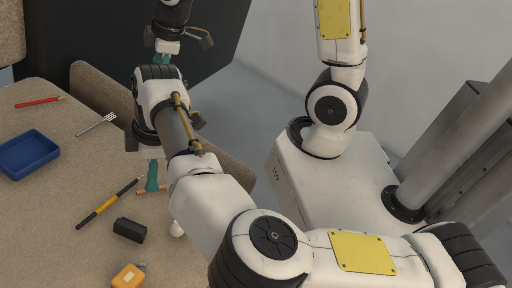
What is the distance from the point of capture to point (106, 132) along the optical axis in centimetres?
100.7

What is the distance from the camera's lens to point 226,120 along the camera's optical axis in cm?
245.7

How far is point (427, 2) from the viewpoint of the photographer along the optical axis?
223.6cm

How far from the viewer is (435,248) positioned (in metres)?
0.460

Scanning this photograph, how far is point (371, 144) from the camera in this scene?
849 millimetres

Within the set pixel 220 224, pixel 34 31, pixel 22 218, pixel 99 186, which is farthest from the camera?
pixel 34 31

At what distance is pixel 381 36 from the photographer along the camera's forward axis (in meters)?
2.447

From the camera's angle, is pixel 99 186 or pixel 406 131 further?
pixel 406 131

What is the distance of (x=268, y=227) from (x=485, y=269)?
0.896 ft

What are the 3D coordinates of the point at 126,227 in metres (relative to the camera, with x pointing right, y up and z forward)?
(-0.269, -0.173, 0.795)

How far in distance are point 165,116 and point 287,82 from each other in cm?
248.9

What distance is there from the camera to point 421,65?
7.943 ft

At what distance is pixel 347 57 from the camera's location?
643 millimetres

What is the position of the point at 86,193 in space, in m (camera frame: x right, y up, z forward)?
(-0.380, -0.111, 0.859)

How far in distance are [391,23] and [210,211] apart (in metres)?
2.329

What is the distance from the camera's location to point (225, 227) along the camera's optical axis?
1.249 ft

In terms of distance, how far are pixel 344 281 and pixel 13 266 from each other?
2.059ft

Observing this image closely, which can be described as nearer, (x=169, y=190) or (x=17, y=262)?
(x=169, y=190)

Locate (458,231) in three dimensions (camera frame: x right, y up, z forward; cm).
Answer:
(25.5, -11.0, 48.3)

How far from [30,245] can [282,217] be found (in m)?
0.583

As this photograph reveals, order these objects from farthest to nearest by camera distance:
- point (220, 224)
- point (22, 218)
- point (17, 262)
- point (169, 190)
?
point (22, 218)
point (17, 262)
point (169, 190)
point (220, 224)

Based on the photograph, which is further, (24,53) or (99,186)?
(24,53)

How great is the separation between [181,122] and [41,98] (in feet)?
2.341
